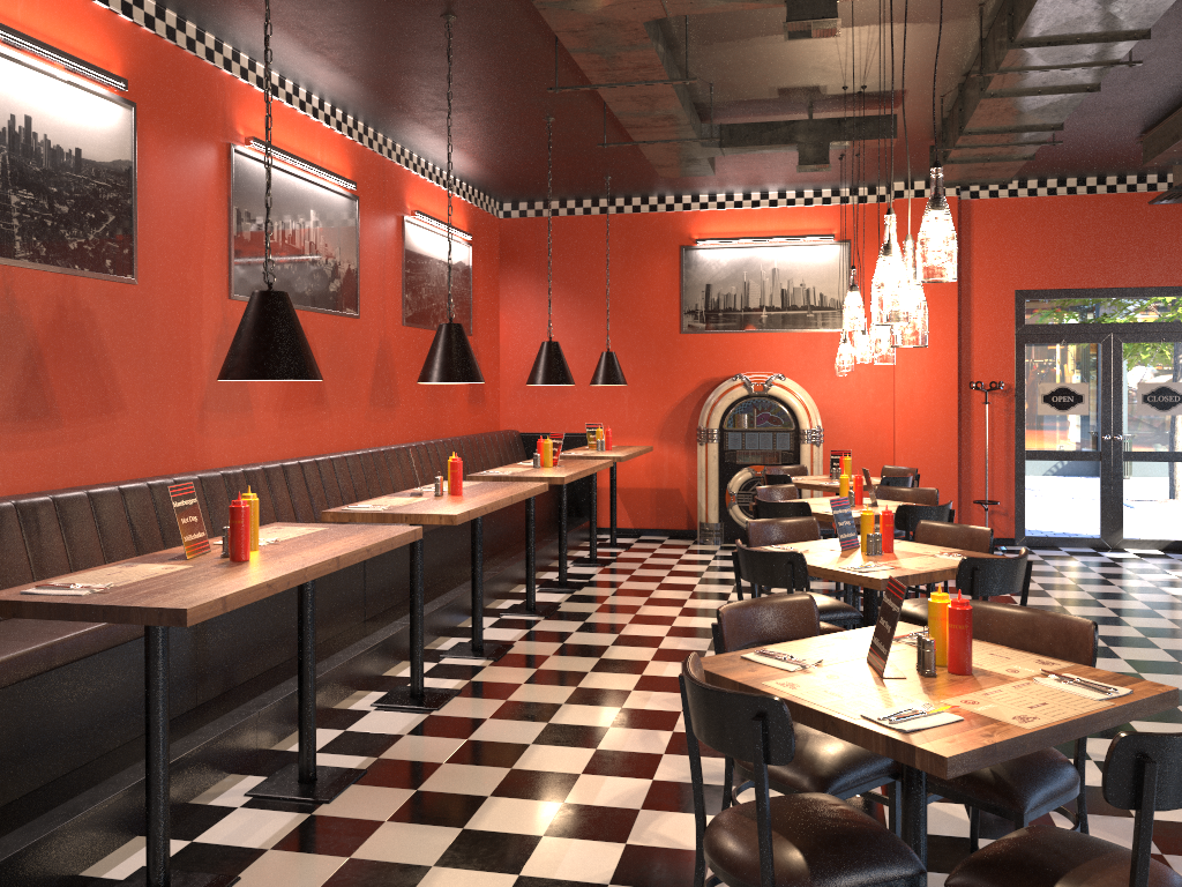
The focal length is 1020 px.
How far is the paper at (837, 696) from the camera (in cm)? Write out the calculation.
Edge pixels: (767, 681), (914, 706)
Actual span: about 39.7 cm
Apparent span = sqrt((914 - 767)^2 + (706 - 681)^2) = 149 px
Depth = focal length * actual span / apparent span = 1020 * 39.7 / 149 = 271.8 cm
